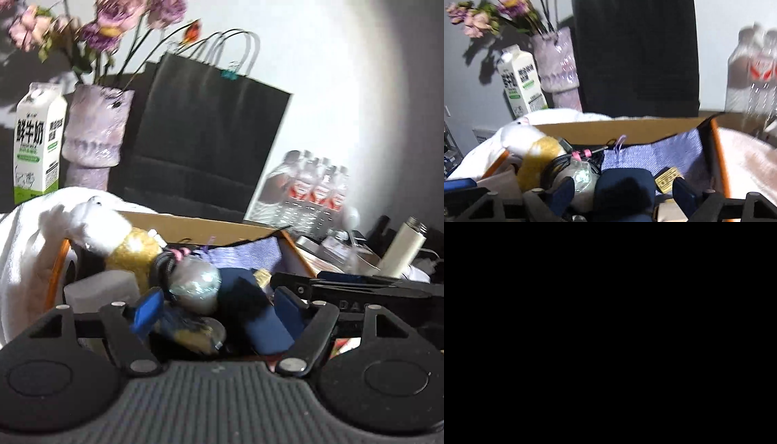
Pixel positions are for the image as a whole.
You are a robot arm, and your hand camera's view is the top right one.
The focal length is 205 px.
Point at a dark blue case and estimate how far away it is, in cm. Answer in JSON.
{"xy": [624, 198], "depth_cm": 20.9}
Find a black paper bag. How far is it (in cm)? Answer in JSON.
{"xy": [637, 44], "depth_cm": 36.0}
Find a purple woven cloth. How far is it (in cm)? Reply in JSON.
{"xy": [657, 154], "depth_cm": 27.7}
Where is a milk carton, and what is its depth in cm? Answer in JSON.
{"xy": [523, 82], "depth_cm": 44.1}
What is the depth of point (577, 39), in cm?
38.9
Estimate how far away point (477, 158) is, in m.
0.329
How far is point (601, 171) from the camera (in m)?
0.254
